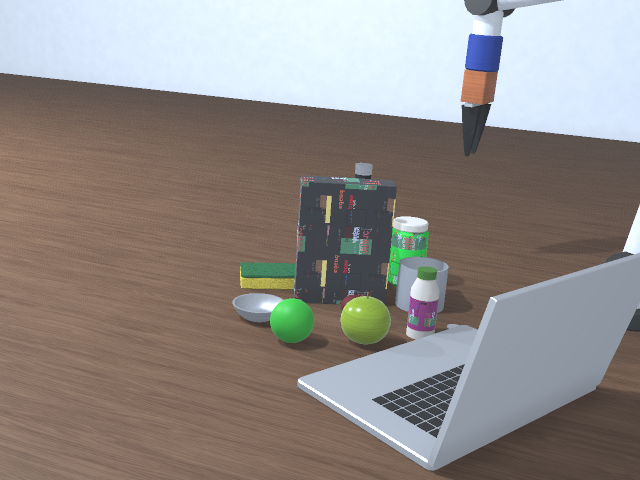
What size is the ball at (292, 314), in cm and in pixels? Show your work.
Actual size: about 6.5 cm
Edge pixels: (292, 298), (292, 342)
Size in the image = 342 - 298 = 44 px
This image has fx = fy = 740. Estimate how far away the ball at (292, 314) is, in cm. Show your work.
Distance = focal length * actual size / size in the image = 740 * 6.5 / 44 = 109.3 cm
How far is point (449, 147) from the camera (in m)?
3.128
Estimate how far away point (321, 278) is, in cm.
126.2
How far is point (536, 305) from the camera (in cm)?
76.9
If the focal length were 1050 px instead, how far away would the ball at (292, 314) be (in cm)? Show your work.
Distance = focal length * actual size / size in the image = 1050 * 6.5 / 44 = 155.1 cm
